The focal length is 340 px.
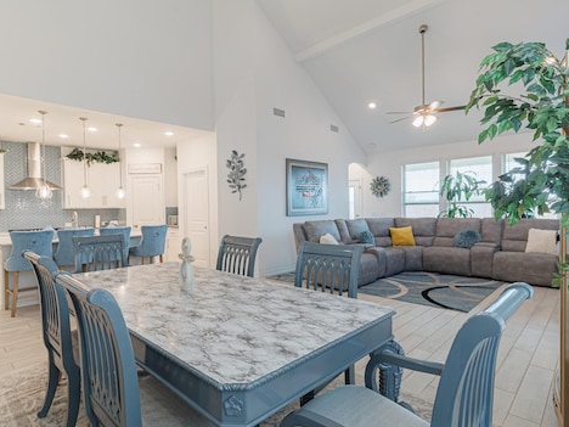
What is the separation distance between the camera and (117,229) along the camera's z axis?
14.9ft

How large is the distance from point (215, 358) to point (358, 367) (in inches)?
75.7

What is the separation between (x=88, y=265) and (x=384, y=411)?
2657 millimetres

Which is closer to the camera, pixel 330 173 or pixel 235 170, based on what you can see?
pixel 235 170

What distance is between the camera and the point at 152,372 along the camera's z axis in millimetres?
1190

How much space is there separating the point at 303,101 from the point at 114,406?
22.0ft

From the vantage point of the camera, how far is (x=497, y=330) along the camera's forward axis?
78cm

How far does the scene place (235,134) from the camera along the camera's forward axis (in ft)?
19.2

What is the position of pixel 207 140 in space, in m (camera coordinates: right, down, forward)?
(-1.36, -1.27, 5.87)

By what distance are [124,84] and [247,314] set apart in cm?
426

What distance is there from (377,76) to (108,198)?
238 inches

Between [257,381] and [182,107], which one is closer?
[257,381]

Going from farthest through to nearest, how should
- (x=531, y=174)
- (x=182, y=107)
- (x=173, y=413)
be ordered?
(x=182, y=107), (x=531, y=174), (x=173, y=413)

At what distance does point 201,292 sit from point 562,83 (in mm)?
1906

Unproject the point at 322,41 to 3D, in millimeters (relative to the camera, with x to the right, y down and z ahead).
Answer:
(674, -3151, 6430)

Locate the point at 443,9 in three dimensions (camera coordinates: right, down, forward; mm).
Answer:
(2348, -3059, 5403)

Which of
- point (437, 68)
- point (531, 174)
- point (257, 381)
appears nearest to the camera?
point (257, 381)

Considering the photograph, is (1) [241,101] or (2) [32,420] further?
(1) [241,101]

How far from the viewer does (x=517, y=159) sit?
1.43 meters

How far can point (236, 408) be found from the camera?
36.3 inches

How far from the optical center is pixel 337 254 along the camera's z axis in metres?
2.11

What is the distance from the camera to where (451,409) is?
0.80 meters

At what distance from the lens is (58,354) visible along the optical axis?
1.71 meters
